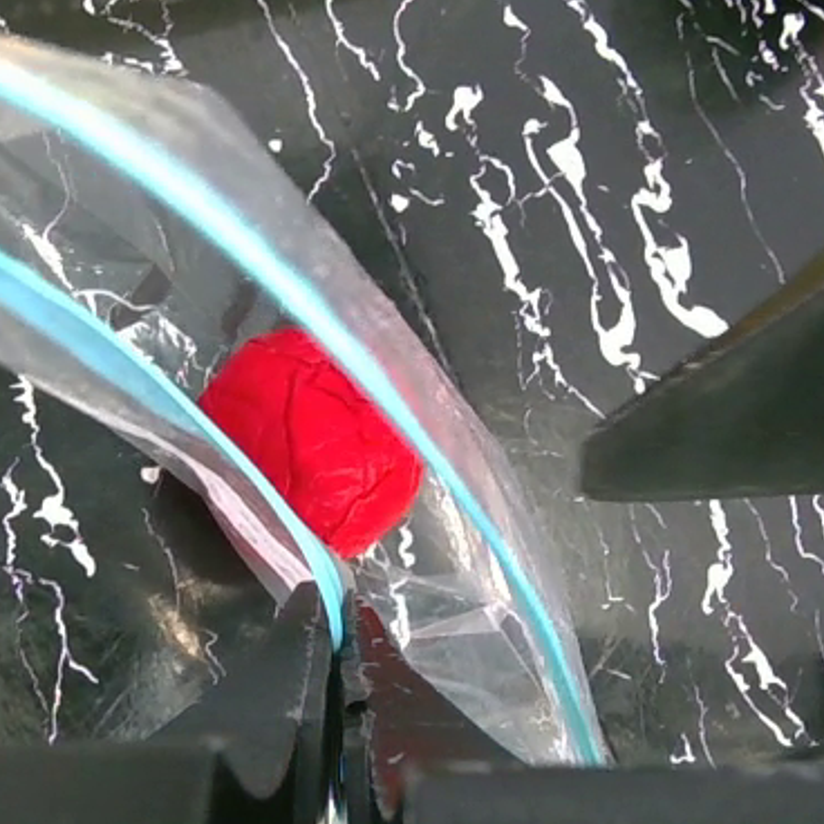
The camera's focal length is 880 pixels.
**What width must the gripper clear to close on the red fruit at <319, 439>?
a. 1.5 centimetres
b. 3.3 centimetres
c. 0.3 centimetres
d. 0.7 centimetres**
b

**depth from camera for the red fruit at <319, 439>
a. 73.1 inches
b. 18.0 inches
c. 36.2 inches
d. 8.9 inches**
d

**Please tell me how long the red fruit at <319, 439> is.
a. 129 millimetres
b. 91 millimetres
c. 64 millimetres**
c

